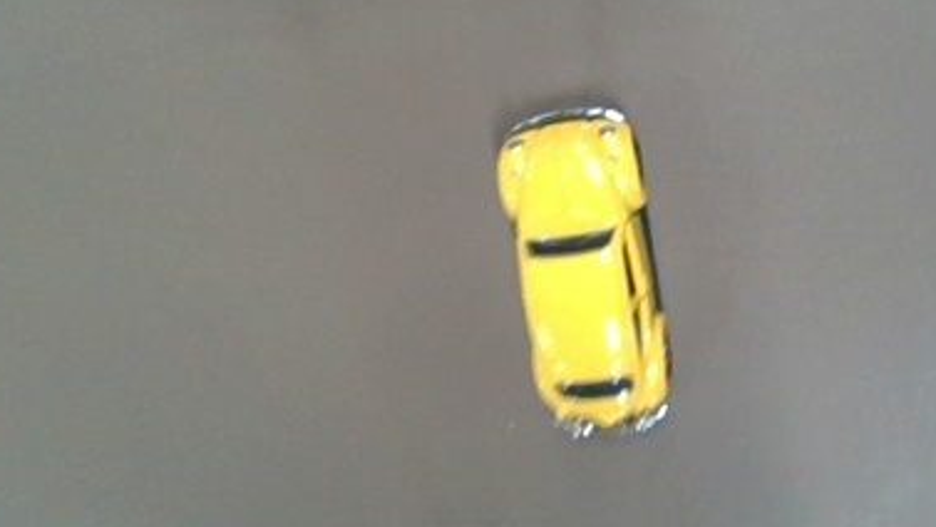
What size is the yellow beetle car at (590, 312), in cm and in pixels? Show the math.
True size: about 11.2 cm
Edges: (559, 110), (609, 432)
Size in pixels = sqrt((609 - 559)^2 + (432 - 110)^2) = 326 px
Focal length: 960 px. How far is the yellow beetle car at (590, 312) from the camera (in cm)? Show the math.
Depth = focal length * true size / size in pixels = 960 * 11.2 / 326 = 33.0 cm
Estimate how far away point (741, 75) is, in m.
0.32
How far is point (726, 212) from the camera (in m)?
0.33
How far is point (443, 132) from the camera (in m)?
0.34
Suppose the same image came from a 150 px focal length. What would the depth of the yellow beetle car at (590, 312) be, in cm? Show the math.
Depth = focal length * true size / size in pixels = 150 * 11.2 / 326 = 5.2 cm
